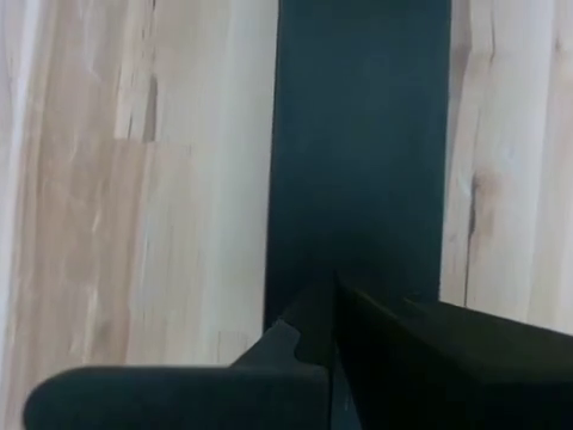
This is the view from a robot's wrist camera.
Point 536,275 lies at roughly 15 centimetres from the camera.
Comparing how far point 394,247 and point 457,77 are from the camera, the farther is point 457,77.
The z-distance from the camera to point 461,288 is 16 centimetres.
